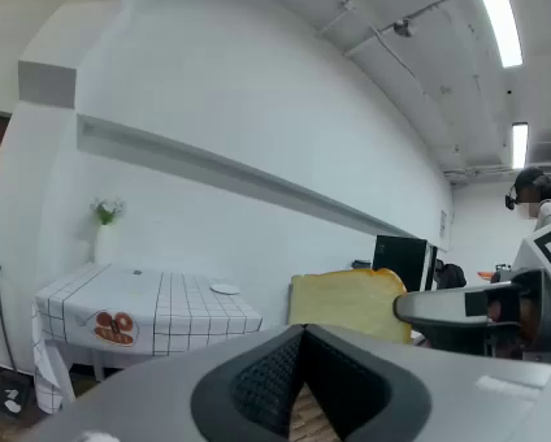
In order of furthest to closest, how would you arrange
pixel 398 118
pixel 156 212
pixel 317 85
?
pixel 398 118
pixel 317 85
pixel 156 212

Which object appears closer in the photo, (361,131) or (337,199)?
(337,199)

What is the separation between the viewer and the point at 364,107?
1.784 meters

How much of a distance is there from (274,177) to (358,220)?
1066mm

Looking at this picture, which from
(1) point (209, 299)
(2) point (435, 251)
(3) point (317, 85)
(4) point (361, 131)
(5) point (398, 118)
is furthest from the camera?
(5) point (398, 118)

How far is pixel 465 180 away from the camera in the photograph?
322.0cm

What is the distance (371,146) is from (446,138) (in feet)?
6.463

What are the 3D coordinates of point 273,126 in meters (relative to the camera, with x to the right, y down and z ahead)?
(-0.025, -0.630, 1.257)

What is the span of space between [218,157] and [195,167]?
156 mm

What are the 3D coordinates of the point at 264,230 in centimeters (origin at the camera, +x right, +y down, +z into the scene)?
(-7.9, 6.8, 139.5)

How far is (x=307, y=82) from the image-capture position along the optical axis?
4.597ft

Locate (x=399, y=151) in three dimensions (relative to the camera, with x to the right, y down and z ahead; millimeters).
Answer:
(1575, -934, 2159)

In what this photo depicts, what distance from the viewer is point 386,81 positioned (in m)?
1.859

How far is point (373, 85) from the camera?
6.228 ft

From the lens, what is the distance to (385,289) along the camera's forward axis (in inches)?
6.27

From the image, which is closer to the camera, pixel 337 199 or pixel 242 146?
pixel 242 146

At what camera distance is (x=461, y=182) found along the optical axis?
3.395 metres

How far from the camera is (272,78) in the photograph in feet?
4.087

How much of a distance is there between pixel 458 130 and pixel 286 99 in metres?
3.135

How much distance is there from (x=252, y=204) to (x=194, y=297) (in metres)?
0.719

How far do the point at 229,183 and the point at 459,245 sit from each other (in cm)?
513.6

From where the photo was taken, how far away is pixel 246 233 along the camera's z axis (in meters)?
1.332

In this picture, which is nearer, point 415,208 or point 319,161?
point 319,161
